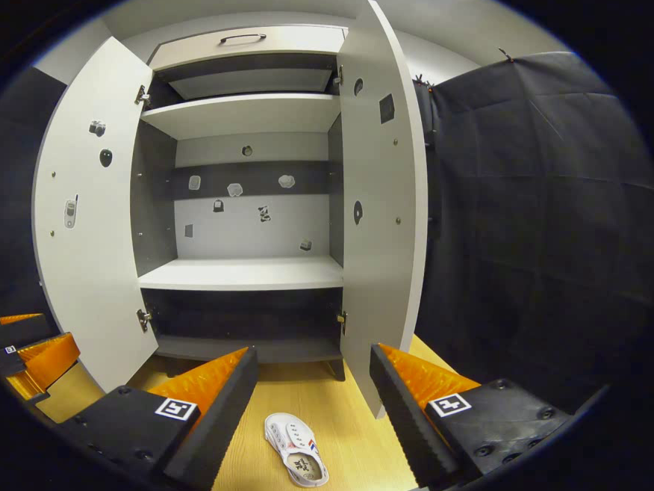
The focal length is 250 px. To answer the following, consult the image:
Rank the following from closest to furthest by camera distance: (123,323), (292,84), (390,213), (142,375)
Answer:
(390,213) < (123,323) < (142,375) < (292,84)

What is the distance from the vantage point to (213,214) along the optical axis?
0.664 meters

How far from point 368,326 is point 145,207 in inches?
22.49

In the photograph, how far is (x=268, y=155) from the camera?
0.669 meters

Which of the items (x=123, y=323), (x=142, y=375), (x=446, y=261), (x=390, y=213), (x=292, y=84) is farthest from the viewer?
(x=446, y=261)

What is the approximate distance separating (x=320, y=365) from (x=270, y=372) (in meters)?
0.140

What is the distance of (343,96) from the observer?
1.280ft

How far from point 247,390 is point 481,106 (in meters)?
1.149

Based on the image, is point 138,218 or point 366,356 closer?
point 366,356

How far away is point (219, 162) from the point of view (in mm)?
640

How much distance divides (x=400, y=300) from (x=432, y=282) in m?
0.876

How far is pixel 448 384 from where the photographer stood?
0.082m

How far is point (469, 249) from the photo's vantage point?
0.830 m

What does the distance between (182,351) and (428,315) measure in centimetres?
101.0

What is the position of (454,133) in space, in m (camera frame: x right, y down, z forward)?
(0.572, -0.550, 0.830)

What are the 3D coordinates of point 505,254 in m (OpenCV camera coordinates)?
(0.641, 0.038, 0.678)

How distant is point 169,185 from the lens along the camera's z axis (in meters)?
0.583

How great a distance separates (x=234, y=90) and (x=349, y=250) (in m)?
0.654

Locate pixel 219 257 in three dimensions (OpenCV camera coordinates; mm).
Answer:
(-330, 43, 683)

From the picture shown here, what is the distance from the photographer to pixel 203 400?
7.2cm

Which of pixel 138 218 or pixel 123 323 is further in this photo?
pixel 138 218

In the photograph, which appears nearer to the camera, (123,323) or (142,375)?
(123,323)

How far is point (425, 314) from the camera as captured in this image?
103.2 centimetres
